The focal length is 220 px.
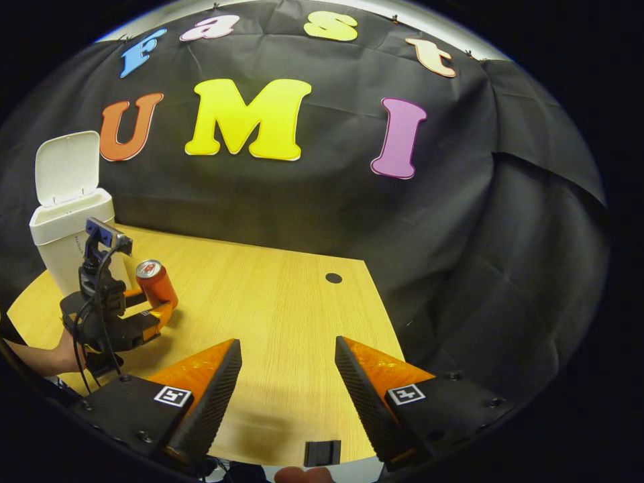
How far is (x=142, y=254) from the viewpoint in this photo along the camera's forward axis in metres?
0.501

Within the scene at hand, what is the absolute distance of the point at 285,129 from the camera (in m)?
0.497

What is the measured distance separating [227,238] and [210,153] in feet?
1.066

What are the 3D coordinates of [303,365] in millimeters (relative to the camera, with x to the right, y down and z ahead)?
(-25, 265, 343)

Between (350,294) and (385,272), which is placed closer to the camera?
(350,294)

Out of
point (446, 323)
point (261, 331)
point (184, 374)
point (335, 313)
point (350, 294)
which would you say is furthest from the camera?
point (446, 323)

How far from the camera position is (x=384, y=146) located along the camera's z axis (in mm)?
535

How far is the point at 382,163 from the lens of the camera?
22.09 inches

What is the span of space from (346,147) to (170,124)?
1.767 feet

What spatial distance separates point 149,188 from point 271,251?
50.1 cm

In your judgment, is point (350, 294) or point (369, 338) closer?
point (369, 338)

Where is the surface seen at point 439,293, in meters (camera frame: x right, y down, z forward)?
(0.497, 0.233, 0.770)

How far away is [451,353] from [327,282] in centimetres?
61.2

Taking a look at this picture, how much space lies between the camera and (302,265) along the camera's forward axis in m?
0.663

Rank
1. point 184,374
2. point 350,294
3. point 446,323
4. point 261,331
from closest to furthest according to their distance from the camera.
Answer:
point 184,374
point 261,331
point 350,294
point 446,323

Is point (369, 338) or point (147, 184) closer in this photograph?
point (369, 338)

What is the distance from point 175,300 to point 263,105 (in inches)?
22.61

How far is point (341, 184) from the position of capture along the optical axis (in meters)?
0.593

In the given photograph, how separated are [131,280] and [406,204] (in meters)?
0.849

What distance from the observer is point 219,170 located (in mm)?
539

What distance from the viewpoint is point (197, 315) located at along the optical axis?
382 mm

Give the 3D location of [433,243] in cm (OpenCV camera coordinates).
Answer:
(40.8, 0.7, 70.9)

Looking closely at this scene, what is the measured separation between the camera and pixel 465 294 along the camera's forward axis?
634 mm
